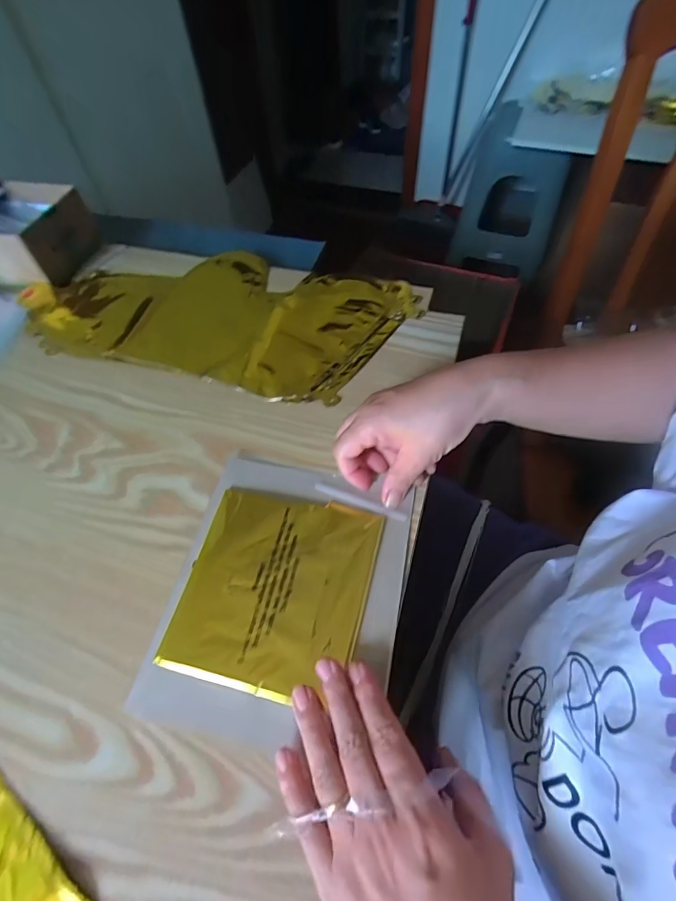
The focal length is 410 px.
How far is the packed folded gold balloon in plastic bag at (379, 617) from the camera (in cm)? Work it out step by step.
Opposite edges: (343, 480), (233, 740)
True size ≈ 20.9 cm
Size in pixels = sqrt((343 - 233)^2 + (740 - 480)^2) = 282 px
Distance = focal length * true size / size in pixels = 410 * 20.9 / 282 = 30.4 cm
